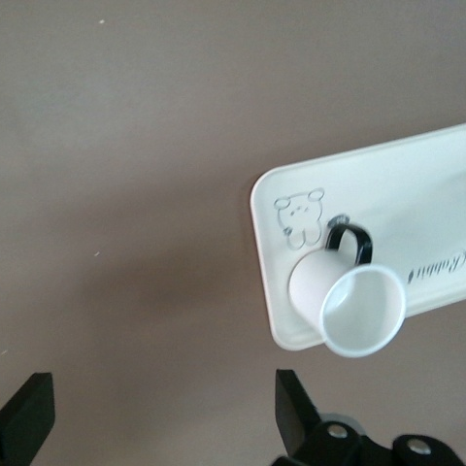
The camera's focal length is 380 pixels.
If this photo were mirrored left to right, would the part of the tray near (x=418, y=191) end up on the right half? no
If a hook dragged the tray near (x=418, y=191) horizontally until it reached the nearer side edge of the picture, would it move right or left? right
